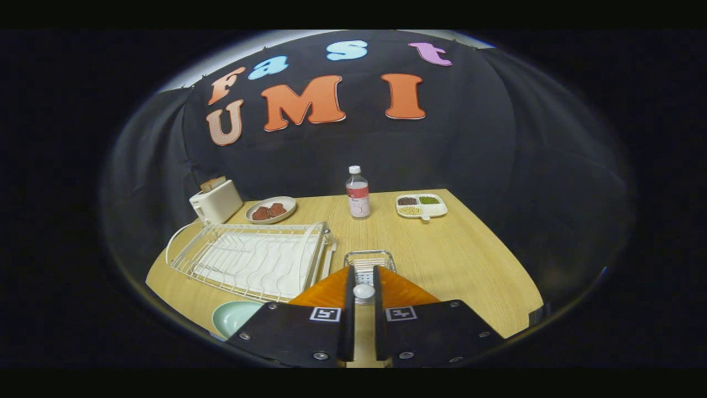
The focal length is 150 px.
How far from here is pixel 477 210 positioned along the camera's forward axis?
0.744 m

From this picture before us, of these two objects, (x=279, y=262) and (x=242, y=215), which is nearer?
(x=279, y=262)

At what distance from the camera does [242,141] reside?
60.4cm

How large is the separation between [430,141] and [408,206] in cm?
34.7

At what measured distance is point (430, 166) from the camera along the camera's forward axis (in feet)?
2.098

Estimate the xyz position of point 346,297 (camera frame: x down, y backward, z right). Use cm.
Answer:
(6.0, -9.1, -0.1)

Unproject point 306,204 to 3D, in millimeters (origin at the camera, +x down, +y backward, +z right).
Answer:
(-15, -629, -174)

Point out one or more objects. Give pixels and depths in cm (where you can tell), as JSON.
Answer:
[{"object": "toaster", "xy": [215, 202], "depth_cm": 45.9}, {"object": "wire basket", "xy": [369, 260]}, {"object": "table", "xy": [469, 260], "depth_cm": 27.9}, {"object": "plate", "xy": [235, 316], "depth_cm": 17.7}, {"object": "spoon", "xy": [364, 292]}, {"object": "white dish rack", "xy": [253, 256], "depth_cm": 36.5}]

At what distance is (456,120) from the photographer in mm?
510

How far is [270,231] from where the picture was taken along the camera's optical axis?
455 millimetres

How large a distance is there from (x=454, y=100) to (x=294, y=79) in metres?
0.716

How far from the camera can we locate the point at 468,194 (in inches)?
27.45

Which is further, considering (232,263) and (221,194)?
(221,194)

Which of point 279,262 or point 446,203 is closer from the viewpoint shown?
point 279,262

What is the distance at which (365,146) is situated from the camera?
24.16 inches

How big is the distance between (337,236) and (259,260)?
23.0 cm

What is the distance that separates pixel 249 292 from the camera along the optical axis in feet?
0.870

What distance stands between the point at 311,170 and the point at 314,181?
5.1cm
